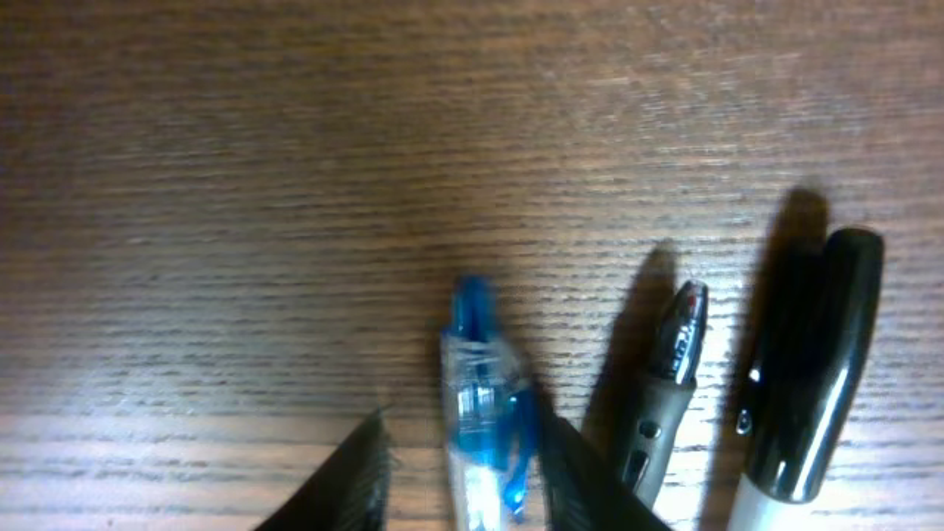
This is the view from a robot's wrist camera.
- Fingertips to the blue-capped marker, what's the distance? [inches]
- Around 0.7 inches
